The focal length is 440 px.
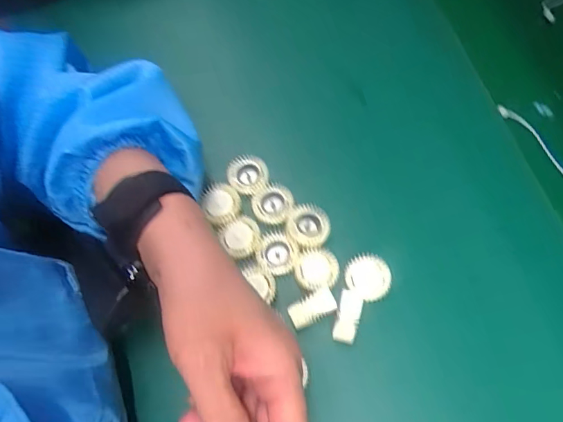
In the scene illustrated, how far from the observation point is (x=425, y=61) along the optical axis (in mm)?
732

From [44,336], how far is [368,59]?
2.178 feet

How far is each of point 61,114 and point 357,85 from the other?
59.0 cm

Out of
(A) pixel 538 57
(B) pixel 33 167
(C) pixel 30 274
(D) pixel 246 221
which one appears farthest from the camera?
(A) pixel 538 57

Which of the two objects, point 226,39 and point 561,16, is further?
point 561,16

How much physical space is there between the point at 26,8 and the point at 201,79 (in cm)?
25.7

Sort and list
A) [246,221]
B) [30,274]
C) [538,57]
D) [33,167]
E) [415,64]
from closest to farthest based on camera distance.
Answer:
1. [30,274]
2. [33,167]
3. [246,221]
4. [415,64]
5. [538,57]

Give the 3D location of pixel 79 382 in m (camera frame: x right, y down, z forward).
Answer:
(-0.105, 0.089, 0.228)

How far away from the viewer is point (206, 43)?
2.126 feet

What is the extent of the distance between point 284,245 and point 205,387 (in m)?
0.14

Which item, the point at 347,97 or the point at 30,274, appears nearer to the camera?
the point at 30,274

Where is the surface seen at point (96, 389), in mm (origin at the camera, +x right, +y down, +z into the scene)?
(-101, 98, 240)

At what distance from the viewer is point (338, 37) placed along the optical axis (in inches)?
26.88

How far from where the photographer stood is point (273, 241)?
0.33m

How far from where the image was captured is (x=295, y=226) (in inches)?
13.07

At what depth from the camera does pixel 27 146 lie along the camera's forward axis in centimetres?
27.7

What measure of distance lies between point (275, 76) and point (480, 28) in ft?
1.22

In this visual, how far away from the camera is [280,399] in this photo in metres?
0.22

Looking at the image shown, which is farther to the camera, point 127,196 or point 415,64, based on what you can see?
point 415,64

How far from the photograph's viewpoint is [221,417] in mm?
207

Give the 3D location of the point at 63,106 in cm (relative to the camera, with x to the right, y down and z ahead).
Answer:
(-13.8, -6.6, 27.9)

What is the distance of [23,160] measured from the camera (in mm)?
278

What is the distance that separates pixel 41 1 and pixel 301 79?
15.87 inches
